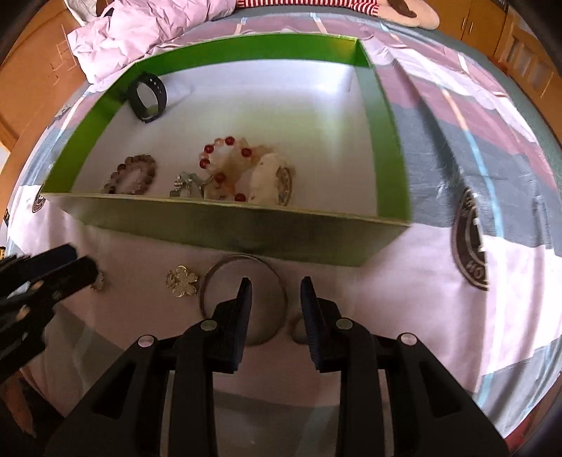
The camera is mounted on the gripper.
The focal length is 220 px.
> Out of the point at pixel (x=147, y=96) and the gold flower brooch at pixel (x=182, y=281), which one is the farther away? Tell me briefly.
the point at pixel (x=147, y=96)
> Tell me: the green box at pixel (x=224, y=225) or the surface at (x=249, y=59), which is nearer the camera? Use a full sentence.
It looks like the green box at pixel (x=224, y=225) is nearer.
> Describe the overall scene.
An open box with green sides and a white interior sits on a striped cloth in muted pink, white and grey, with several pieces of jewellery inside it. A thin bangle and a few small ornaments lie on the cloth in front of it, near black gripper fingers. Crumpled pink fabric and some wooden furniture can be seen in the background.
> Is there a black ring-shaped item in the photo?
Yes, there is.
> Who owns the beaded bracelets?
The photo doesn't show who owns them.
